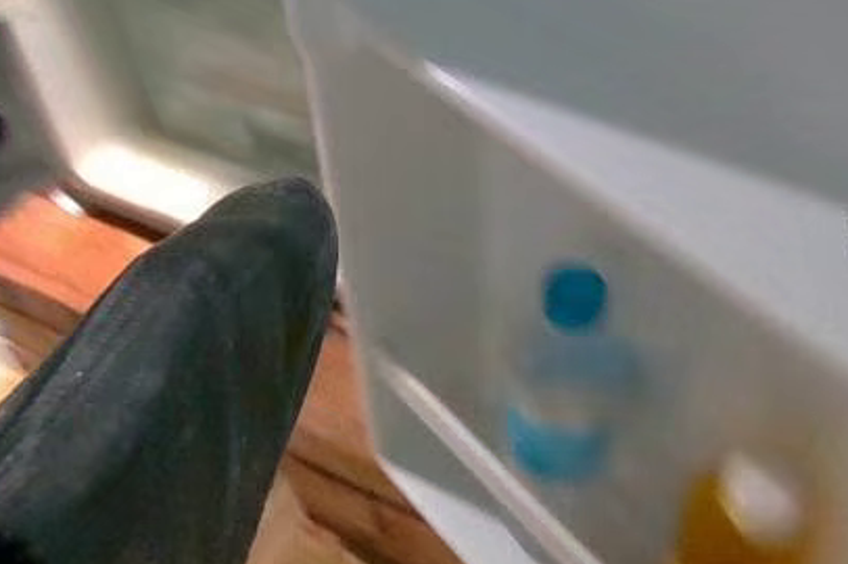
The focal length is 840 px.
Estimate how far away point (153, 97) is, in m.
0.798
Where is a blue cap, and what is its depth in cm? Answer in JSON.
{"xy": [575, 289], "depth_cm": 35.9}
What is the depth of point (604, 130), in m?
0.286
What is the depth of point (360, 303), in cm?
45.4
